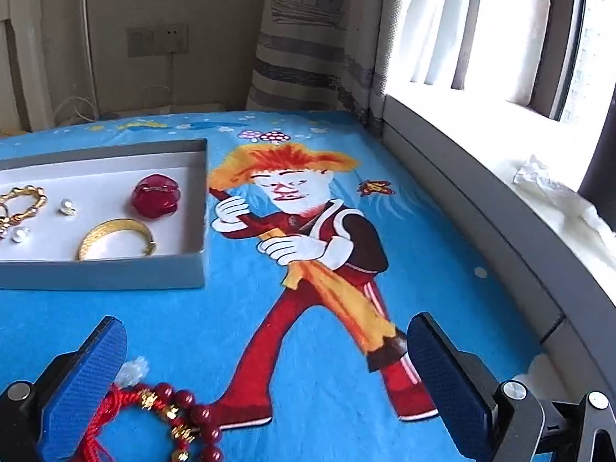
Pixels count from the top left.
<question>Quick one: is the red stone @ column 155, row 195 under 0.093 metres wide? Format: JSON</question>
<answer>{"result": true}</answer>
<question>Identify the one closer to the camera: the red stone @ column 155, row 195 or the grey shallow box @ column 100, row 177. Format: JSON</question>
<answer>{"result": "red stone"}</answer>
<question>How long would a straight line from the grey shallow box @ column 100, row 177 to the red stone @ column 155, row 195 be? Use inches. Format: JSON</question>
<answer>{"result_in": 4.2}</answer>
